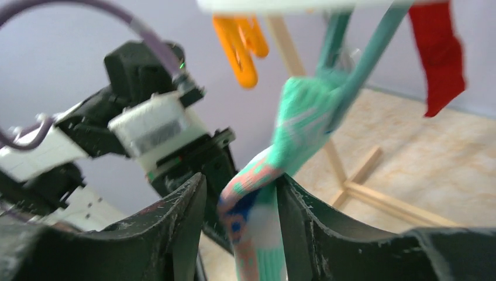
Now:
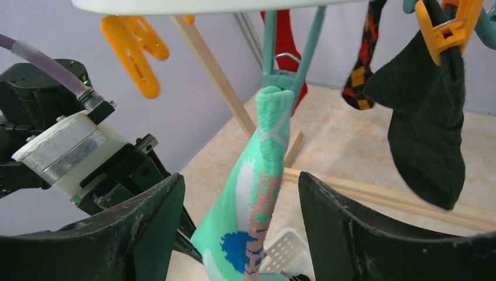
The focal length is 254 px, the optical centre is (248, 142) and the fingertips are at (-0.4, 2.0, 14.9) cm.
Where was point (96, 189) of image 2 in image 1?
[168, 172]
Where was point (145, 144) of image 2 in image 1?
[223, 137]
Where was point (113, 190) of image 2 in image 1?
[184, 177]
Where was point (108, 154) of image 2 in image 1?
[187, 140]
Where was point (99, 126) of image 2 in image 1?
[186, 111]
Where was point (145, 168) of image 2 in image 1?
[218, 161]
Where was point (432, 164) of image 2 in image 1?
out of view
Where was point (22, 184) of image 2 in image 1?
[112, 150]
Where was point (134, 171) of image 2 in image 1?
[207, 163]
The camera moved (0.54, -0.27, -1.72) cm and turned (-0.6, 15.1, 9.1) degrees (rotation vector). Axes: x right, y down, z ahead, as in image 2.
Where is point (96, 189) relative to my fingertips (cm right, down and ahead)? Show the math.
Same point in image 1: (168, 172)
Lens distortion: small
Without the rotation = (168, 172) rotated by (0.6, -15.1, -9.1) degrees = (93, 193)
Disparity in y = 193 - 189 = 4 px, too small to triangulate
Estimated depth ~ 19.0 cm
Right of the camera ~ -11.5 cm
Down from the camera ~ 3.6 cm
From the fingertips = (right, down, depth) - fingertips = (-11.5, 3.6, 19.0) - (-0.4, 2.0, 14.9) = (-11.1, 1.6, 4.1) cm
Between the fingers? no
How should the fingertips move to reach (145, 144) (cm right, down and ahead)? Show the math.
Same point in image 1: (223, 137)
Lens distortion: small
Without the rotation = (223, 137) rotated by (0.6, -15.1, -9.1) degrees = (151, 144)
Disparity in x = 151 - 145 = 6 px, too small to triangulate
Estimated depth ~ 22.3 cm
Right of the camera = (x - centre x) * depth / focal length = (145 - 248) * 22.3 / 254 = -9.0 cm
Down from the camera = (y - centre y) * depth / focal length = (144 - 142) * 22.3 / 254 = 0.2 cm
From the fingertips = (right, down, depth) - fingertips = (-9.0, 0.2, 22.3) - (-0.4, 2.0, 14.9) = (-8.6, -1.8, 7.4) cm
Between the fingers? no
